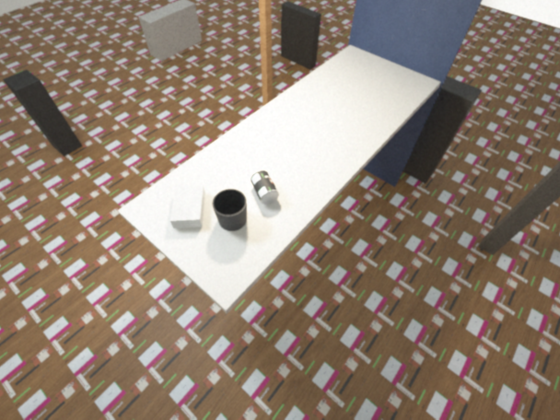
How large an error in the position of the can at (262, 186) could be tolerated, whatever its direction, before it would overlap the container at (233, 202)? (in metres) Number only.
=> 0.057
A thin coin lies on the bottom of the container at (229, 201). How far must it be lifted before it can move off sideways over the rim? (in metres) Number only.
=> 0.098
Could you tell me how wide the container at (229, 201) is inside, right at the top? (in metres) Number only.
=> 0.104
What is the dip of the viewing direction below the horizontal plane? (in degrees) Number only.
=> 55
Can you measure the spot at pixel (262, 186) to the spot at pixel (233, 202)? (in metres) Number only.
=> 0.114
